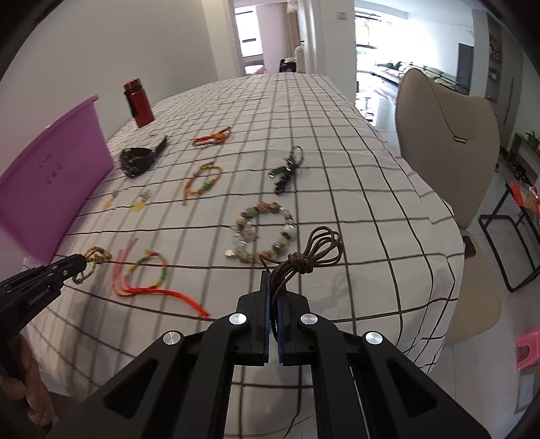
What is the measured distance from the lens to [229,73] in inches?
66.70

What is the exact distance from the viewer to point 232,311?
148mm

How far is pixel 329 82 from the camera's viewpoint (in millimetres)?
633

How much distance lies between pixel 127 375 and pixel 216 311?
0.11 m

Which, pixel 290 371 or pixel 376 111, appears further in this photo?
pixel 376 111

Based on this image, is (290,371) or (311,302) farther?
(311,302)

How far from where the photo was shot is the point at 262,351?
64 mm

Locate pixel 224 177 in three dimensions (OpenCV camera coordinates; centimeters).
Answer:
(-6.1, -6.9, 26.0)

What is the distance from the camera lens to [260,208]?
0.21m

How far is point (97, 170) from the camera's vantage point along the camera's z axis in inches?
12.47

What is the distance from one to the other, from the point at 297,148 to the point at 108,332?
1.089 feet

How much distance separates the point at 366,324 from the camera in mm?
127

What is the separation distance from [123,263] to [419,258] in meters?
0.30

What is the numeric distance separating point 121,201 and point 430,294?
0.41 m

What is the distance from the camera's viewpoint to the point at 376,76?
13.323ft

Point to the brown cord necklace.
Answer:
(309, 253)

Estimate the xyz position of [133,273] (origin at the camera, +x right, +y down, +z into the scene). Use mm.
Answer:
(-143, 44, 178)

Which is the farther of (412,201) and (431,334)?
(412,201)
